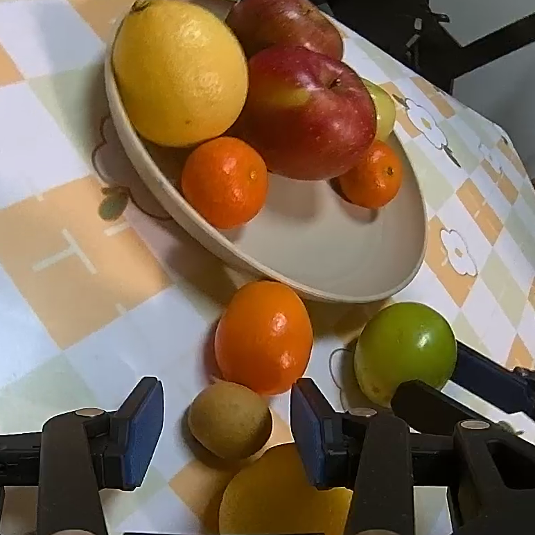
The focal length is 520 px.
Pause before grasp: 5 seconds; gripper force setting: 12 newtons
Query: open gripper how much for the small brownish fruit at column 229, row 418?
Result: around 2.7 centimetres
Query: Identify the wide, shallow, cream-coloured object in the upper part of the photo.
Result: It is a bowl.
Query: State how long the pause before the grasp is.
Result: The pause before the grasp is 5 seconds.
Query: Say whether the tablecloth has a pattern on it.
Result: Yes, the tablecloth is patterned.
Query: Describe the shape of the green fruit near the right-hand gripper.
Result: The green fruit is round.
